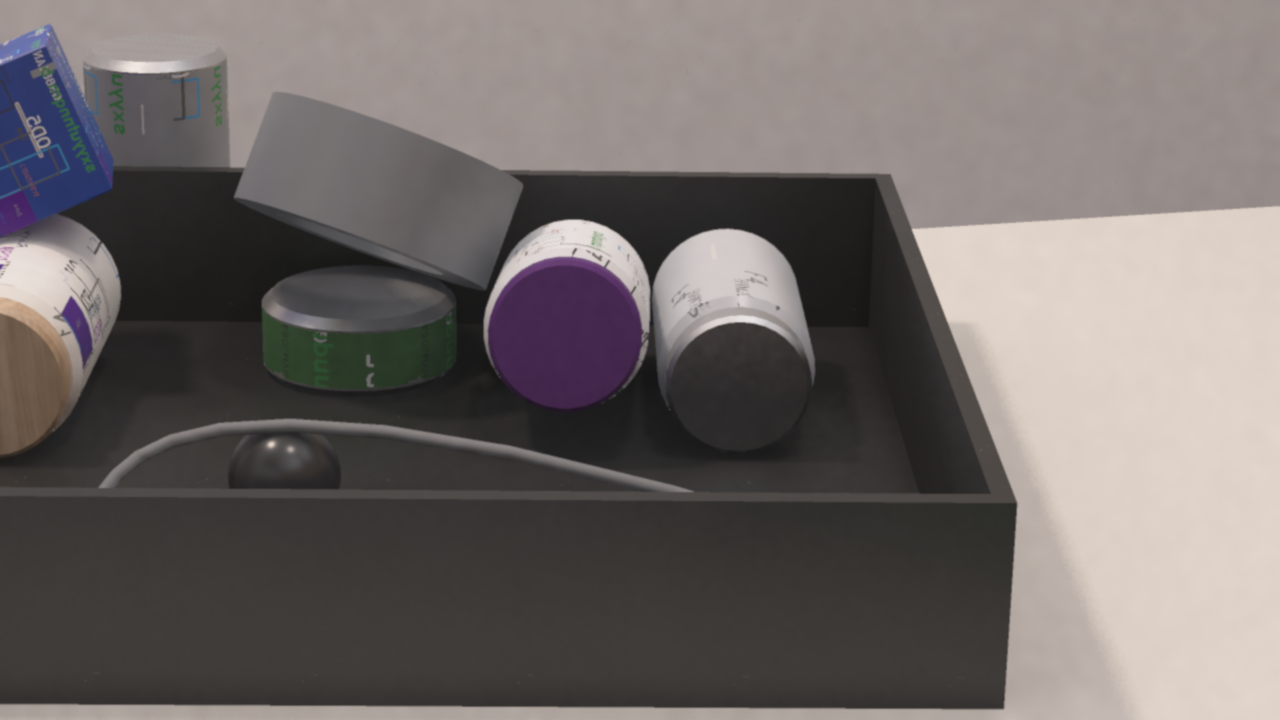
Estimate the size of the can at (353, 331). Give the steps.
Physical span ≈ 8.3 cm
Edges: (263, 331), (455, 331)
Span in the image = 455 - 263 = 192 px
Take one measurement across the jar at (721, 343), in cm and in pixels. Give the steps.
Physical span ≈ 6.2 cm
Edges: (657, 358), (805, 324)
Span in the image = √((805 - 657)² + (358 - 324)²) = 152 px
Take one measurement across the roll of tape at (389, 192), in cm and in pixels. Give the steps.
Physical span ≈ 11.2 cm
Edges: (254, 143), (504, 234)
Span in the image = √((504 - 254)² + (234 - 143)²) = 266 px
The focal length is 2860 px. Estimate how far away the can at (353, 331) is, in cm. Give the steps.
Distance from the camera = focal length · physical span / span in the image = 2860 · 8.3 / 192 = 123.6 cm
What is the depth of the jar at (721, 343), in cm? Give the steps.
Distance from the camera = focal length · physical span / span in the image = 2860 · 6.2 / 152 = 116.7 cm
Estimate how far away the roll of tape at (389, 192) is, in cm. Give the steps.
Distance from the camera = focal length · physical span / span in the image = 2860 · 11.2 / 266 = 120.4 cm
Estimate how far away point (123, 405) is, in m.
1.217
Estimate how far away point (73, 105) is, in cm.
118.5
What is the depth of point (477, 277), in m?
1.213
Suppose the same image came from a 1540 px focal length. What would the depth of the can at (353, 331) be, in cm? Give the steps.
Distance from the camera = focal length · physical span / span in the image = 1540 · 8.3 / 192 = 66.6 cm
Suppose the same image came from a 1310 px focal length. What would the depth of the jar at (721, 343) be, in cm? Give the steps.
Distance from the camera = focal length · physical span / span in the image = 1310 · 6.2 / 152 = 53.4 cm
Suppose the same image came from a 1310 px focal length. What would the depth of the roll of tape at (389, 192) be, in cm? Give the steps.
Distance from the camera = focal length · physical span / span in the image = 1310 · 11.2 / 266 = 55.2 cm
